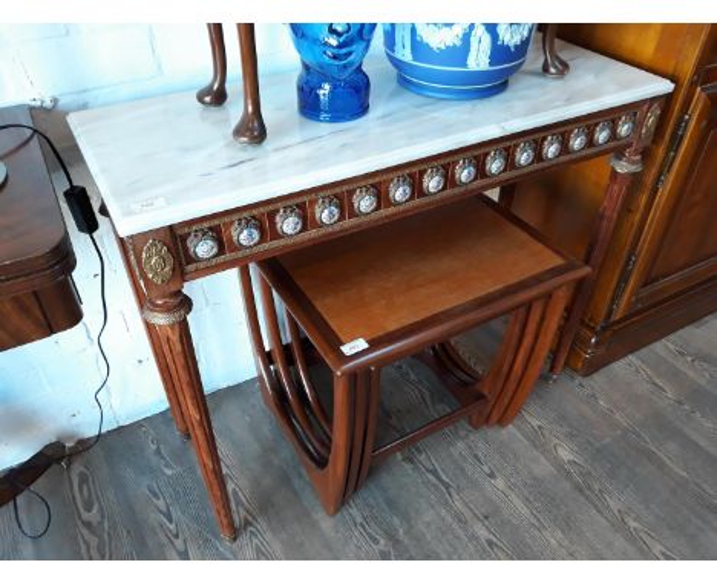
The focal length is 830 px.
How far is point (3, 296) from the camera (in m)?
1.01
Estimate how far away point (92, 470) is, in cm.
167.4
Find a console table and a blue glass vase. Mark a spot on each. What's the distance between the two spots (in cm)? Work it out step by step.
Console table: at (336, 186), depth ~ 117.6 cm
Blue glass vase: at (333, 69), depth ~ 122.0 cm
Gap across the image ~ 17.8 cm
Depth gap = 122.0 - 117.6 = 4.4 cm
Total distance = sqrt(gap across the image**2 + depth gap**2) = sqrt(17.8**2 + 4.4**2) = 18.3 cm
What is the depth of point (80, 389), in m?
1.65
